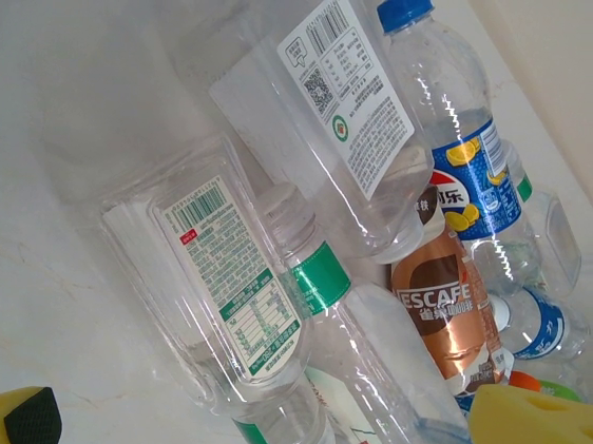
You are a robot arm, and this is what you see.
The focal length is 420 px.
Explaining to a person looking back at the camera: is the blue-capped bottle seen at (439, 71) on their left or right relative to the white-labelled bottle seen at (540, 327)? right
Which direction should a lid resting on the white-labelled bottle seen at (540, 327) be shifted in the image to cover the blue-capped bottle seen at (439, 71) instead, left or right? left
Turn the image a quarter turn counterclockwise. Which of the blue-capped bottle seen at (439, 71) or the white-labelled bottle seen at (540, 327) would then be further left? the blue-capped bottle
Would a line sliding down from the top of the photo reach the blue-capped bottle seen at (439, 71) before the white-labelled bottle seen at (540, 327)? yes
